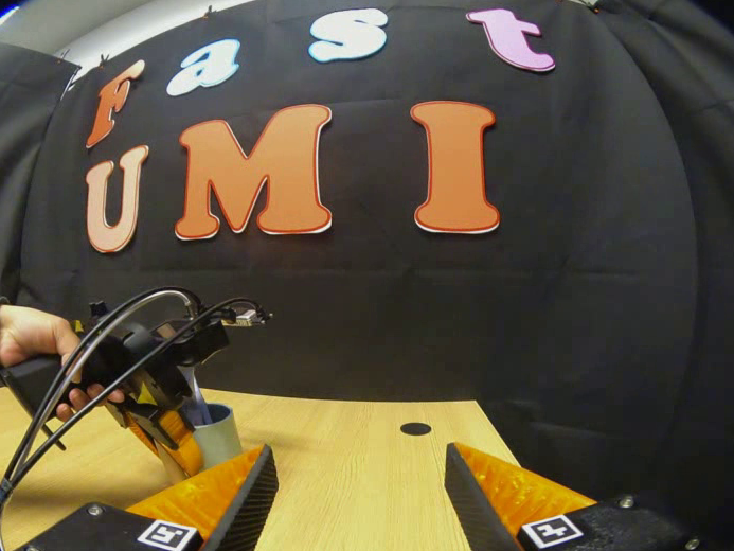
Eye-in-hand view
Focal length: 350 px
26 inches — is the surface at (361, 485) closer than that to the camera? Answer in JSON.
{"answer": true}
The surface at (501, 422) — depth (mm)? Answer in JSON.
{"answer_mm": 611}
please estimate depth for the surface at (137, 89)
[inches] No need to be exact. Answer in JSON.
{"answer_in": 27}
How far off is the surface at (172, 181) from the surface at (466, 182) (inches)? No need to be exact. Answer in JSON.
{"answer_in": 25}
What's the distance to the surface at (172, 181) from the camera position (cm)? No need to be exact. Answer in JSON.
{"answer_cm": 68}
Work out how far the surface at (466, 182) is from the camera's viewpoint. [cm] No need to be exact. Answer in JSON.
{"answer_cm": 59}
